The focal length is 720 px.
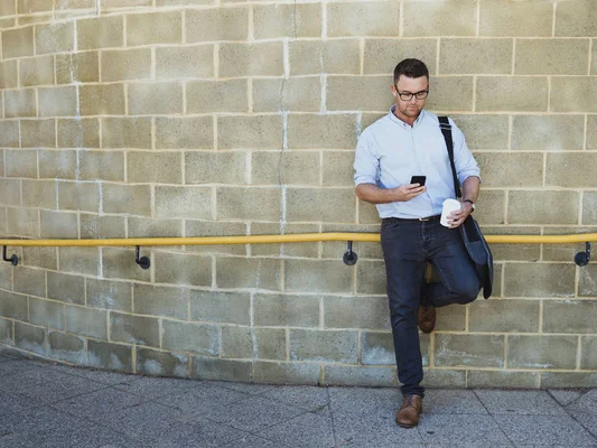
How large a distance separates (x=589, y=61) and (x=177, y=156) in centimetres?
256

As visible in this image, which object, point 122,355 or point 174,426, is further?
point 122,355

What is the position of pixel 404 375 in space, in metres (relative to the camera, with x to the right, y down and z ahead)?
(0.59, 0.84, 4.00)

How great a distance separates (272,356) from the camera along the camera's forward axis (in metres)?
4.57

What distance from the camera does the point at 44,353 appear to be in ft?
17.3

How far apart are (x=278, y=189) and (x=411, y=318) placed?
45.1 inches

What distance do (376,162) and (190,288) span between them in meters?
1.51

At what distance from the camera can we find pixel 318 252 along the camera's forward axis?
4.47 metres

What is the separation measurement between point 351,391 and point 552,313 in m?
1.32

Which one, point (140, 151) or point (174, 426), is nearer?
point (174, 426)

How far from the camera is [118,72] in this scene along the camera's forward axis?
4.70m

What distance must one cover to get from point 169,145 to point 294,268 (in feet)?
3.69

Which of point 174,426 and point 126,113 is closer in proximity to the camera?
point 174,426

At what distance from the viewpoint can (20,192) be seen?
5287mm

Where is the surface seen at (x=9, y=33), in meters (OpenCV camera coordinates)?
(-2.10, -1.39, 5.22)

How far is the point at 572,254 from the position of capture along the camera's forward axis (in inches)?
173

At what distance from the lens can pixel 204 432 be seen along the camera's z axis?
12.5ft

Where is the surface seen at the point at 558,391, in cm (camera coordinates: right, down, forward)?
(159, 102, 442)

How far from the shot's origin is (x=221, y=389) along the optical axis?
451 centimetres

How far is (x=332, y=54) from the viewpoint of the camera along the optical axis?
14.2 ft

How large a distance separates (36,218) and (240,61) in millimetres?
1977
